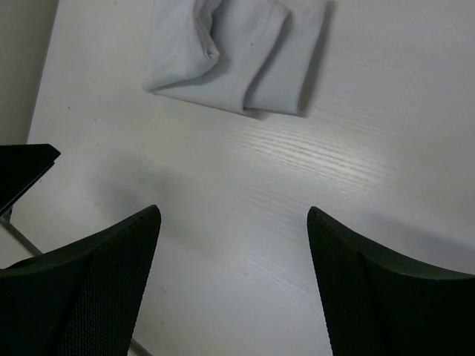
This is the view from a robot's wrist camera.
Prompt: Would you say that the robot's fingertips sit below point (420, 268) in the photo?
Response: no

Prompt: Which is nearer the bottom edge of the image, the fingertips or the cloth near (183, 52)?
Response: the fingertips

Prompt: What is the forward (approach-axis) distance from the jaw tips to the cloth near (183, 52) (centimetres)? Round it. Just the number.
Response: 20

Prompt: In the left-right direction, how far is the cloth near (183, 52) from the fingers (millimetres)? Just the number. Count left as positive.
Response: +55

